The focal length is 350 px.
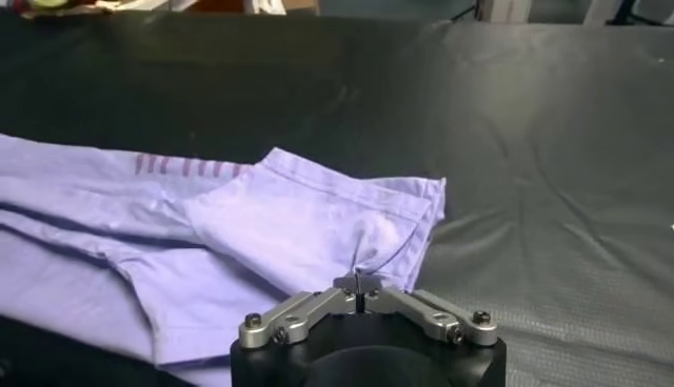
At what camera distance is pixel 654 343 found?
20.8 centimetres

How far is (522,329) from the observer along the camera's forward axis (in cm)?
22.0

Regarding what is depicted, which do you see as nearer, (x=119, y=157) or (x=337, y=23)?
(x=119, y=157)

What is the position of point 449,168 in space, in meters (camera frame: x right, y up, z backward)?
(0.103, 0.029, -0.325)

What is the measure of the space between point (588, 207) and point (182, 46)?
1.986 ft

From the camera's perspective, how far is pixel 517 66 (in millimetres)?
433

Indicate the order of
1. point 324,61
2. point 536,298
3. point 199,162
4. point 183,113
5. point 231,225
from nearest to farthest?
1. point 536,298
2. point 231,225
3. point 199,162
4. point 183,113
5. point 324,61

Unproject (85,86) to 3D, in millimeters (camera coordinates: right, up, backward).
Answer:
(-377, 168, -510)

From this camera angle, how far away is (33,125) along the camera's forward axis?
450 millimetres

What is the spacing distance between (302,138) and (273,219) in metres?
0.127

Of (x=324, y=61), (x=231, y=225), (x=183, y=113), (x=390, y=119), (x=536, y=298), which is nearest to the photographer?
(x=536, y=298)

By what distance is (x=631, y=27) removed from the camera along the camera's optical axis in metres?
0.469

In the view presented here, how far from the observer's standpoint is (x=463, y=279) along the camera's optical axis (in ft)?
0.812

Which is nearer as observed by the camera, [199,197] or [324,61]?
[199,197]

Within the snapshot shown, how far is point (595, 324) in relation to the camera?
0.715 feet

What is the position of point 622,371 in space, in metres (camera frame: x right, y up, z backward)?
(0.165, -0.100, -0.199)

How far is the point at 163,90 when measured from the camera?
1.564ft

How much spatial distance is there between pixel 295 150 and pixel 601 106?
1.079ft

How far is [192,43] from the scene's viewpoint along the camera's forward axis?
22.55 inches

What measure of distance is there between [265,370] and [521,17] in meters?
1.318

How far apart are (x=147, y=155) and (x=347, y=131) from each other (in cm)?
20.9

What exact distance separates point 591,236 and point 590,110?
17.4 cm

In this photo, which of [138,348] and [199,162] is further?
[199,162]
